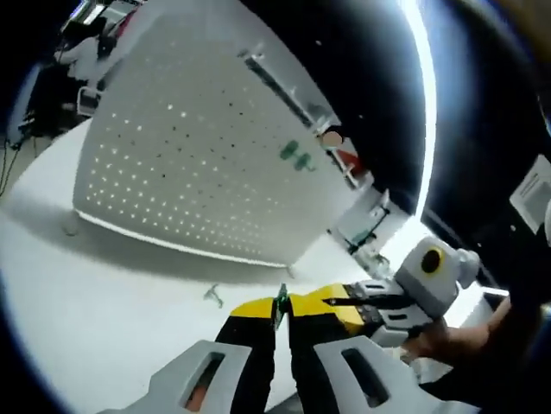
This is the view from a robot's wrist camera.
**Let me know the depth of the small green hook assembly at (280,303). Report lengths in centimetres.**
10.1 cm

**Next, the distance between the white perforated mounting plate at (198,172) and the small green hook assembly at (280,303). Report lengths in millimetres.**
268 mm

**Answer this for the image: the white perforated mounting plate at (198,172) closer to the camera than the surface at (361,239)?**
yep

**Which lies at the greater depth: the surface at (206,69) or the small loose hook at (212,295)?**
the small loose hook at (212,295)

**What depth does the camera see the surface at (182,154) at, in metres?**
0.263 m

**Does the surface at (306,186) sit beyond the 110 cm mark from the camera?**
nope

